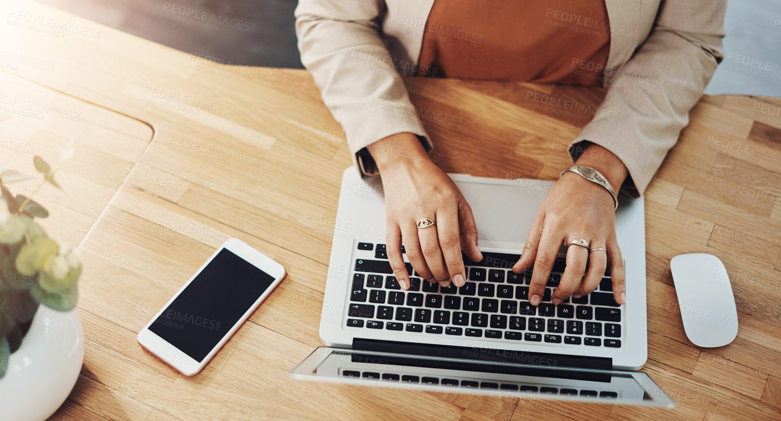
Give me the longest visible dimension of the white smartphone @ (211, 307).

Physically, the white smartphone @ (211, 307) is about 5.9 in in length.

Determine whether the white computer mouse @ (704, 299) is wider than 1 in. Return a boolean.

true

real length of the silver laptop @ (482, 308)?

In the real world, the longest dimension of the silver laptop @ (482, 308) is about 12.4 in.

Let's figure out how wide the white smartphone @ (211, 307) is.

Measured across, the white smartphone @ (211, 307) comes to 2.8 in.

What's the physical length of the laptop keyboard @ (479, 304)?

In the real world, the longest dimension of the laptop keyboard @ (479, 304) is about 10.6 in.

